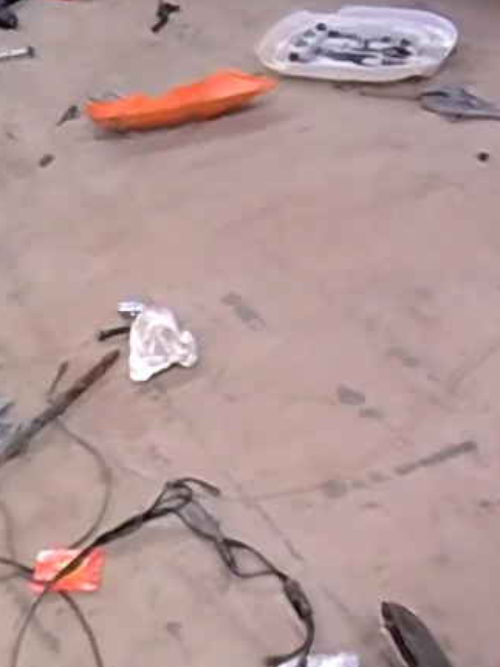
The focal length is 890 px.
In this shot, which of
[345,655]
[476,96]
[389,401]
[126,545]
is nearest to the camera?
[345,655]

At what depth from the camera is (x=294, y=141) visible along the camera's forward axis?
1.462 m

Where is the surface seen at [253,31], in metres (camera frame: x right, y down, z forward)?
(0.006, -0.653, 1.885)

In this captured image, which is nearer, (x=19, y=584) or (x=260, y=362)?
(x=19, y=584)

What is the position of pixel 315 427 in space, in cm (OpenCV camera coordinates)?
(7.2, 10.5, 102.9)

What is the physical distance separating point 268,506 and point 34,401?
321mm

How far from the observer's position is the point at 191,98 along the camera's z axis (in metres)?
1.525

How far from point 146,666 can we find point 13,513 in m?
0.230

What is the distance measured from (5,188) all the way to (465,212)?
0.735 meters

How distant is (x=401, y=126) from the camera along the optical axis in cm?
147.9

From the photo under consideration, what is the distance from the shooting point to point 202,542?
2.994ft

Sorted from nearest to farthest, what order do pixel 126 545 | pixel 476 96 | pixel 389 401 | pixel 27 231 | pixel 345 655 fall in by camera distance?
pixel 345 655 → pixel 126 545 → pixel 389 401 → pixel 27 231 → pixel 476 96

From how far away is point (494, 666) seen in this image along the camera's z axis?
814 millimetres

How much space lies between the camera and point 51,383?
1.097 m

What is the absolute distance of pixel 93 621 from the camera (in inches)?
34.05

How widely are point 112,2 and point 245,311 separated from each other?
1.124 m

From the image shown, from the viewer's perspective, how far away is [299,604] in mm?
861

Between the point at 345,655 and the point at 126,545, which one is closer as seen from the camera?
the point at 345,655

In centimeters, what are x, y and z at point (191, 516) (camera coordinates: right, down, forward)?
(-6.2, 18.6, 93.0)

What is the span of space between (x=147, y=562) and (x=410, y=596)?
10.04 inches

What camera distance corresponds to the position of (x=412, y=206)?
4.401ft

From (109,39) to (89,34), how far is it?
4.7 centimetres

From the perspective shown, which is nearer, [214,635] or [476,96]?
[214,635]
